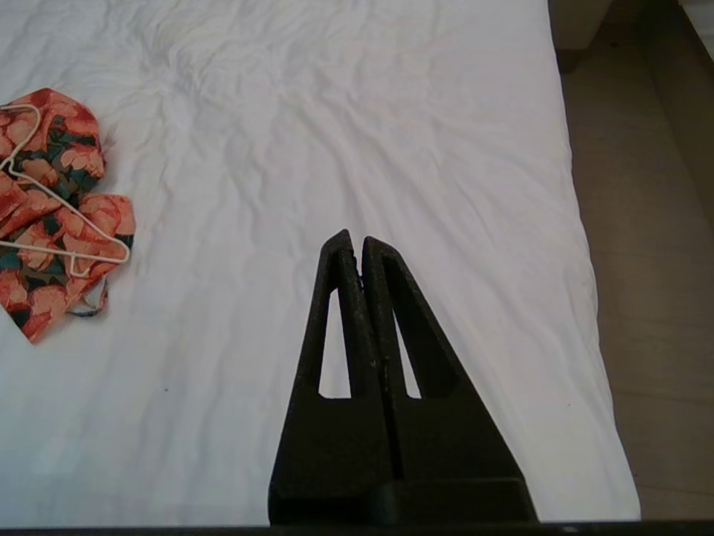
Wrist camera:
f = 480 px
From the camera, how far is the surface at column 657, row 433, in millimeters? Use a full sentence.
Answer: Measured from the camera, the surface at column 657, row 433 is 1170 millimeters away.
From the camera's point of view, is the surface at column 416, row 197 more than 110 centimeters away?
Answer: no
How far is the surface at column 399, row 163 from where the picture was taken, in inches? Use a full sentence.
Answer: Along the camera's viewing axis, the surface at column 399, row 163 is 27.6 inches out.
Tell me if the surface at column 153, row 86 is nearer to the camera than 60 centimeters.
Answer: no
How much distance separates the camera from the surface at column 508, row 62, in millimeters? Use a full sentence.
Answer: Seen from the camera, the surface at column 508, row 62 lies at a depth of 854 millimeters.
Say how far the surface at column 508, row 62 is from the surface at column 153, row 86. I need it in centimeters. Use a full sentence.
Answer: The 3D distance between the surface at column 508, row 62 and the surface at column 153, row 86 comes to 61.1 centimeters.
